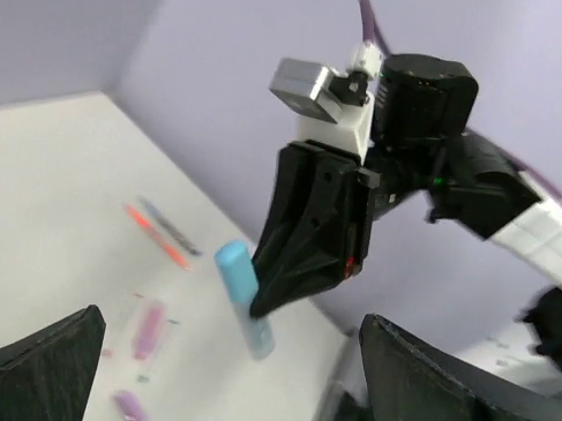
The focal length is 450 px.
The depth of the teal cap @ (233,260) is 28.4 centimetres.
